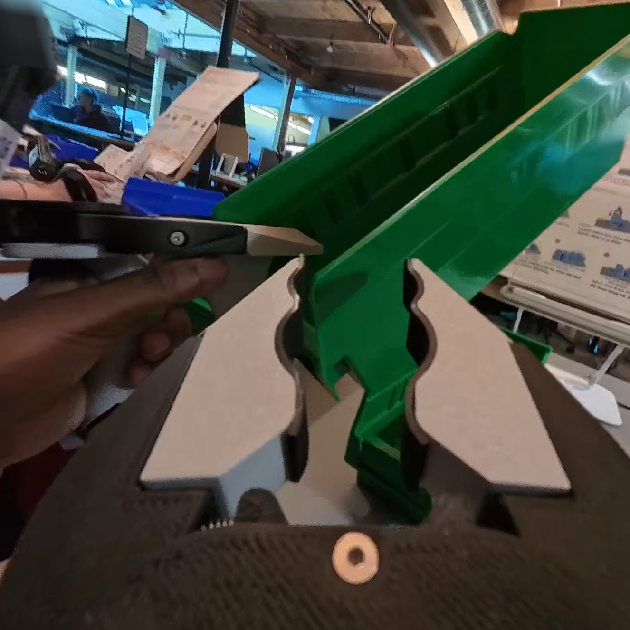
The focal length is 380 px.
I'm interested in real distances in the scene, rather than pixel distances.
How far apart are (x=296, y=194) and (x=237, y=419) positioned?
18.3 cm

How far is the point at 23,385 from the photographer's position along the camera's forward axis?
17.1 centimetres

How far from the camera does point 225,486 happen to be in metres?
0.07

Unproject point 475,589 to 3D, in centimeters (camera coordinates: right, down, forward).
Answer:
(2.0, 3.4, 4.7)

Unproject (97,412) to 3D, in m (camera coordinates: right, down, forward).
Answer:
(-0.106, 0.048, 0.208)

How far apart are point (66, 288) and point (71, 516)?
0.485ft

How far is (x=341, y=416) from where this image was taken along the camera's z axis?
0.40 meters

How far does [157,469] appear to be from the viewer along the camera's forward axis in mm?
69

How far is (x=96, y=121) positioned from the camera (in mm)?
4874

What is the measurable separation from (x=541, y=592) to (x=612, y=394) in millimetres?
788

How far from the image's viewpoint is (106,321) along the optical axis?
179 millimetres

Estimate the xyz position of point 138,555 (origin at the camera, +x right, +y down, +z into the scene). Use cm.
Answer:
(-2.4, 3.3, 5.9)

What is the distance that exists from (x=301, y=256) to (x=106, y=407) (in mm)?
141

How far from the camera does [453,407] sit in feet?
0.24

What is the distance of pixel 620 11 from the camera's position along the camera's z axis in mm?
219

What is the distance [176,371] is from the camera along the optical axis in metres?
0.09
